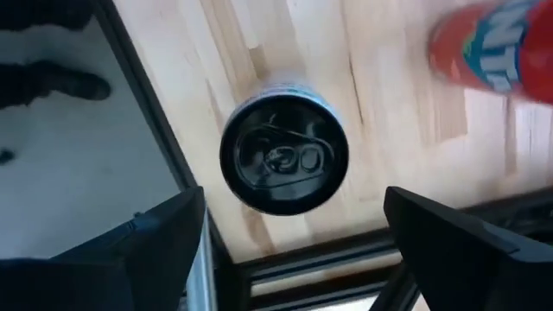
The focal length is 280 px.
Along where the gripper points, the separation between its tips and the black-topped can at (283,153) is 0.6 inches.
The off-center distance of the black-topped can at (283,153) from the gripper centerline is 0.3 inches left.
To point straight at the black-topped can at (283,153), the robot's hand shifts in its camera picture up.
